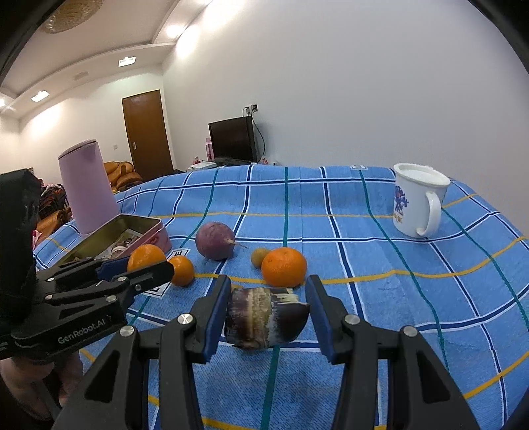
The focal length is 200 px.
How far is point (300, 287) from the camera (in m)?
0.208
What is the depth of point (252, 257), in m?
0.242
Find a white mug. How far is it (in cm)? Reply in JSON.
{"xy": [421, 187], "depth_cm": 21.5}
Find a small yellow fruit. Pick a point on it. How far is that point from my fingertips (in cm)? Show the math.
Where the fingertips would meet: at (268, 283), depth ≈ 12.9 cm
Small yellow fruit: at (260, 253), depth ≈ 23.8 cm
Ahead = object depth - fingertip depth = 23.8 - 12.9 = 10.9 cm
Right of the fingertips ≈ -0.9 cm
Down from the fingertips ≈ -0.6 cm
Distance = √(ahead² + right² + down²) = √(10.9² + (-0.9)² + (-0.6)²) = 11.0 cm
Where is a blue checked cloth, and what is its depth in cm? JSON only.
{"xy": [247, 394], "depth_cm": 11.1}
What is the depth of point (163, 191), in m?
0.436
